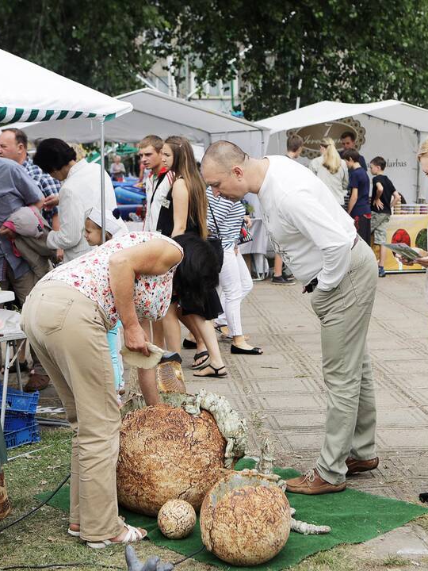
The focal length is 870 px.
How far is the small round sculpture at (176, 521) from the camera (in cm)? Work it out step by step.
Edge pixels: (176, 498), (176, 539)
Real size: about 18.6 cm
Size in the image = 539 - 498 = 41 px
Depth = focal length * real size / size in the image = 870 * 18.6 / 41 = 394.7 cm
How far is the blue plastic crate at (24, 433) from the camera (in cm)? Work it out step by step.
Edge pixels: (4, 437), (39, 429)
Real size: about 22.8 cm
Size in the image = sqrt((39 - 4)^2 + (437 - 429)^2) = 36 px
Depth = focal length * real size / size in the image = 870 * 22.8 / 36 = 551.0 cm
